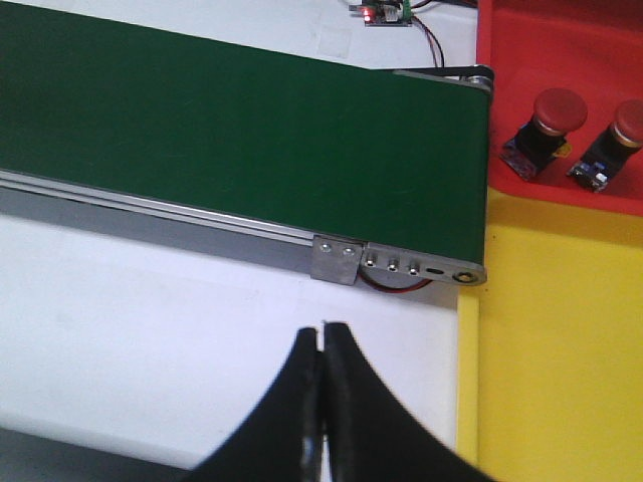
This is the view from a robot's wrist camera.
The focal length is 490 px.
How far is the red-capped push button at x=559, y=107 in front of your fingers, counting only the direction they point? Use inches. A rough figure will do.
11 inches
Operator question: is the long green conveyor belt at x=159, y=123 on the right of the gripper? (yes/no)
no
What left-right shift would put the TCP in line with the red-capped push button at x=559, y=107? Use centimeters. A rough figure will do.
17 centimeters to the right
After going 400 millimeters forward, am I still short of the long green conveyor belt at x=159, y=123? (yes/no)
no
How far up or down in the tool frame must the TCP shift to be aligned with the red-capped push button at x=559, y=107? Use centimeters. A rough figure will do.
3 centimeters up
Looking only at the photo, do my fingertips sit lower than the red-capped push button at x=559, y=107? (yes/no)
yes
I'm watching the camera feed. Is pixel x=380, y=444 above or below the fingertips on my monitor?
below
